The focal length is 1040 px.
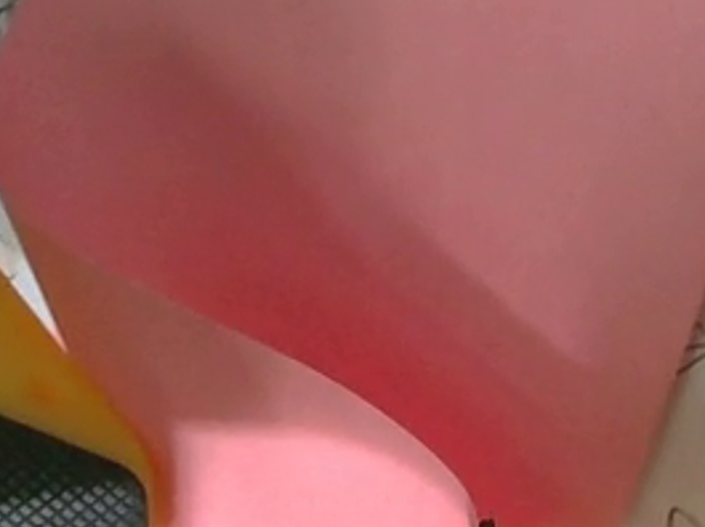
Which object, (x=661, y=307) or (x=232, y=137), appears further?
(x=232, y=137)

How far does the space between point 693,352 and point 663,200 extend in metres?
0.014

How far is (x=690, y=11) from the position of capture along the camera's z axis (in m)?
0.081

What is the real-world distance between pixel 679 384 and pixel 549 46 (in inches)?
1.28

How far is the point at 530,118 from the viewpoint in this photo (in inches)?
3.68

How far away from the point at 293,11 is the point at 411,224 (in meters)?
0.026

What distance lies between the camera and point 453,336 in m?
0.106

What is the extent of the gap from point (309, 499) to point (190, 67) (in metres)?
0.051

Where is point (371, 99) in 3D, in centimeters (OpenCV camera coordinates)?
(0.2, -1.7, 10.5)

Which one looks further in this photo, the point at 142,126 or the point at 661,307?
the point at 142,126

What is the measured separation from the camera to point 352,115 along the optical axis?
10.8cm

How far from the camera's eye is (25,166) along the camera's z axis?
139 mm

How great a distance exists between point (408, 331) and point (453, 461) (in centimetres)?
1.4

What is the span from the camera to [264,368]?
116 mm

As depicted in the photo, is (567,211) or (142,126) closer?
(567,211)

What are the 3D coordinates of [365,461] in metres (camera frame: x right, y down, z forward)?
(0.002, 0.021, 0.112)

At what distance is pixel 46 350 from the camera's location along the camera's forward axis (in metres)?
0.116

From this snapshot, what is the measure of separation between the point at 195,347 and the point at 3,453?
23 millimetres

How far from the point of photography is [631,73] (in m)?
0.086

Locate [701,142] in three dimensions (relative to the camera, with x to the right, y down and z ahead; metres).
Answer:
(0.029, -0.010, 0.083)

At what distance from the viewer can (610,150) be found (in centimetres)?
8.9
